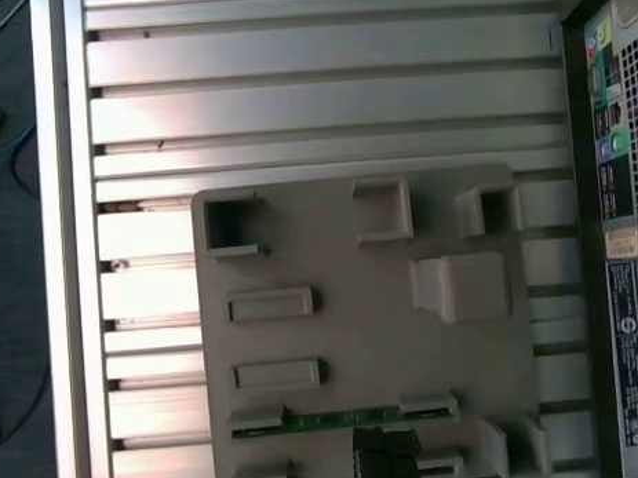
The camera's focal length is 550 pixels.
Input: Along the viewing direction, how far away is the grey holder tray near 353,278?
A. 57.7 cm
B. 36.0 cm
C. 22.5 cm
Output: B
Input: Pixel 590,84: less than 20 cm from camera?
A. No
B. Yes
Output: A
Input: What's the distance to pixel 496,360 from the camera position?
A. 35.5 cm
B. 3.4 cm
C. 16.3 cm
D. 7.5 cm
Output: A
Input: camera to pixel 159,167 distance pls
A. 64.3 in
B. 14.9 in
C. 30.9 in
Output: B
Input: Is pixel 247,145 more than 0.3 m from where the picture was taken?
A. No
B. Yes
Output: B
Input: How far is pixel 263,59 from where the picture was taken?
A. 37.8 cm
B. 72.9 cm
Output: A
